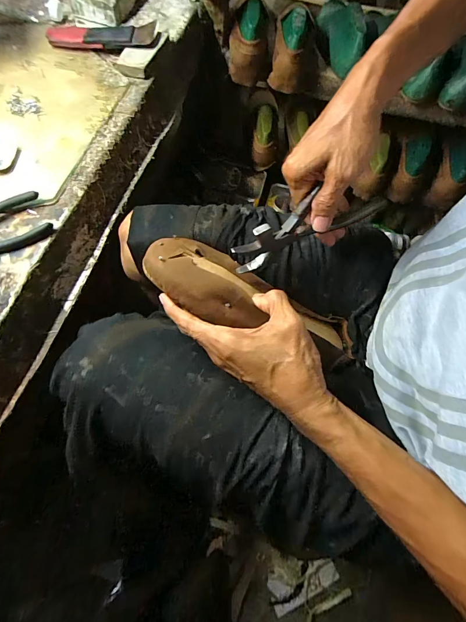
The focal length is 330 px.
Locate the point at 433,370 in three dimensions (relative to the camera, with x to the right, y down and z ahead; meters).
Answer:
(0.183, 0.049, 0.325)

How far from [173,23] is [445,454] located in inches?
28.40

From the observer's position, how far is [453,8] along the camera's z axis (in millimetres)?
251

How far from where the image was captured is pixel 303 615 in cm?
77.1

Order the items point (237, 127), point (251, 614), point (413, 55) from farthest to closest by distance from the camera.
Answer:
point (237, 127)
point (251, 614)
point (413, 55)

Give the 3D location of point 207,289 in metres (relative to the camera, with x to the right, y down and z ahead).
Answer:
(-0.027, -0.026, 0.345)

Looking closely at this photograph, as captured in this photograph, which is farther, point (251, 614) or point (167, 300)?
point (251, 614)

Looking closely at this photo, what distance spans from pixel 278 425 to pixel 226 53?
0.723 m

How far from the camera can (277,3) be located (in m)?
0.700

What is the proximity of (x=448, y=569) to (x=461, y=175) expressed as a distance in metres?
0.839

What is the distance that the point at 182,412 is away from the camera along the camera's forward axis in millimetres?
329

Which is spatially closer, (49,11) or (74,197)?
(74,197)

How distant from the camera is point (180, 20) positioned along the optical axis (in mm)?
521

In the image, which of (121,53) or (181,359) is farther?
(121,53)

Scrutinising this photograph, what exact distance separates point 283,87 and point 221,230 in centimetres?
44.8

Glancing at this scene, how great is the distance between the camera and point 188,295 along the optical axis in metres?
0.346

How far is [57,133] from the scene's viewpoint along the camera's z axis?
42.6 cm

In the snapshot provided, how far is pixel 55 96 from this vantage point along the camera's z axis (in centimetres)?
44.7

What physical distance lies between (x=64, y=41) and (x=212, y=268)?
474 mm

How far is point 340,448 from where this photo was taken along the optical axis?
0.301 meters

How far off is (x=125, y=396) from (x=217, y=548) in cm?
60.4

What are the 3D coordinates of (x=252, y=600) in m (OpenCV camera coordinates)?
(0.037, 0.564, 0.781)

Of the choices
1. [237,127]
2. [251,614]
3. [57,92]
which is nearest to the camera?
[57,92]
